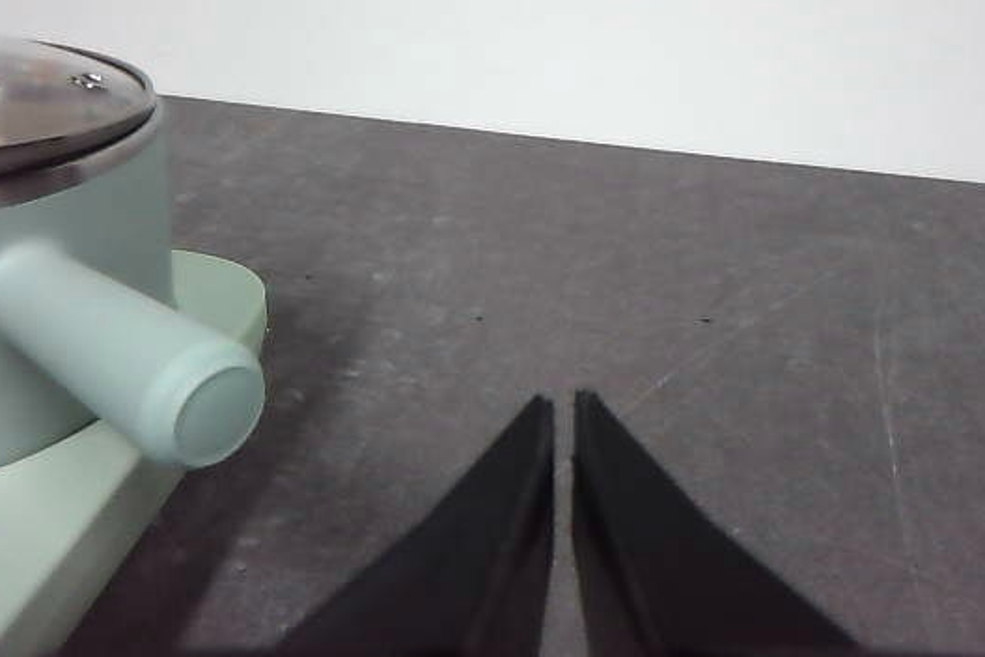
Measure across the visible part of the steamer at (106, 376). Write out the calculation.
True size ≈ 18.1 cm
Edges: (106, 56), (106, 579)
Size in pixels = 579 - 56 = 523 px
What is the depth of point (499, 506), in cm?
8.8
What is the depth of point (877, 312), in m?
0.50
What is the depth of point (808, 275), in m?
0.54
